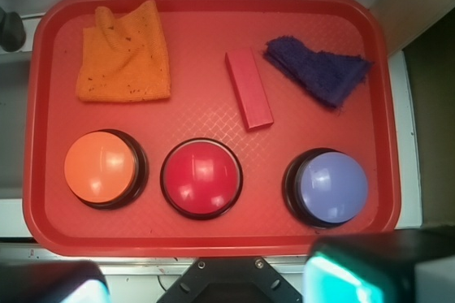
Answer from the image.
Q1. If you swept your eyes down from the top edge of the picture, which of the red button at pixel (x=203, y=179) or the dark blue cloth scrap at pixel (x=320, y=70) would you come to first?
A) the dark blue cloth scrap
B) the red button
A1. A

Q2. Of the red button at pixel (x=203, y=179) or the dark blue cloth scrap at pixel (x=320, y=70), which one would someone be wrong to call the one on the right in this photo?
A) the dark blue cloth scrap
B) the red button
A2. B

